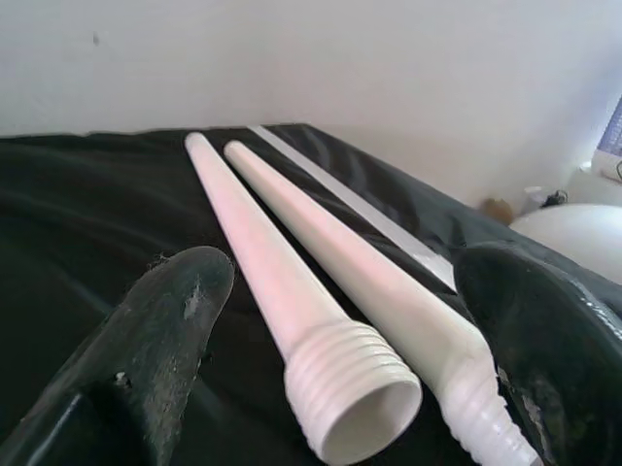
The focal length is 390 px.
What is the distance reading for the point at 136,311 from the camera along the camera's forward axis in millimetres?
66

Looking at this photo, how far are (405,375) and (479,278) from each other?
4.9 cm

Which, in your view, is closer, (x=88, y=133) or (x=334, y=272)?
(x=334, y=272)

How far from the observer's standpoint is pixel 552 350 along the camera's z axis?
0.220 feet

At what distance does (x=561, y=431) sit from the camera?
6.5 centimetres

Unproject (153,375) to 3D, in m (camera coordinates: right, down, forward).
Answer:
(-0.025, 0.024, 0.063)

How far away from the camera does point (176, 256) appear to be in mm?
87

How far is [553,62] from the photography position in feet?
2.656

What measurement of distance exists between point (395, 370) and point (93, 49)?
20.03 inches

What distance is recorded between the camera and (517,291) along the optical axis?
7.8 cm

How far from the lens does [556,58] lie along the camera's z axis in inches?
31.81

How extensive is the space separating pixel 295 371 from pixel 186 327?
0.070 m

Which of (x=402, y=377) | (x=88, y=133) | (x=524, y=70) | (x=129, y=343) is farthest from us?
(x=524, y=70)

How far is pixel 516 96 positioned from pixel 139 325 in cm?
92.2

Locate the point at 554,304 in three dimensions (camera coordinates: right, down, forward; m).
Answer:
(0.043, 0.014, 0.069)

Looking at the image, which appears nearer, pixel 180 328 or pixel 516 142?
pixel 180 328

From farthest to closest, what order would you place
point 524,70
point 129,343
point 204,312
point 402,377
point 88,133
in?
point 524,70 > point 88,133 > point 402,377 > point 204,312 > point 129,343

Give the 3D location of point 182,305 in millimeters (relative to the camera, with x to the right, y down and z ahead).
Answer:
(-24, 15, 74)

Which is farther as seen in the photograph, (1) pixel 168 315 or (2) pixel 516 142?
(2) pixel 516 142

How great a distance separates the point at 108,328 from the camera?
0.206 feet

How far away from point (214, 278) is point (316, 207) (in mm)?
176

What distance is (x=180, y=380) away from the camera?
0.072m

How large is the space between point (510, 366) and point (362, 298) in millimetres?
111
